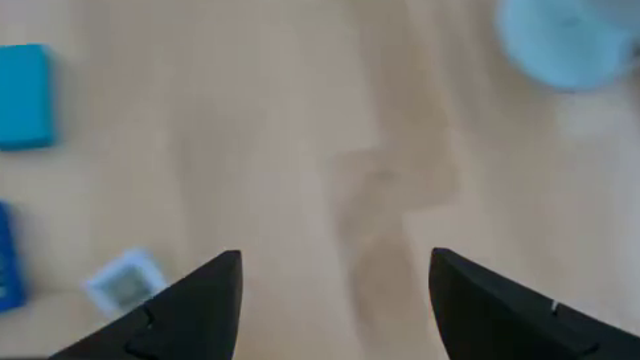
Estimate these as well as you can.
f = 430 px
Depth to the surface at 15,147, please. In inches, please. 9.7 in
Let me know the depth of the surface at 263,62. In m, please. 0.298 m
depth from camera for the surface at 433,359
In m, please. 0.267 m
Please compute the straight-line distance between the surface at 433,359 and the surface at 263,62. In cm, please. 22.3 cm
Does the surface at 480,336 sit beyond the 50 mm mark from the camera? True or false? true
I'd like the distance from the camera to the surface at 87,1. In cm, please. 28.5 cm
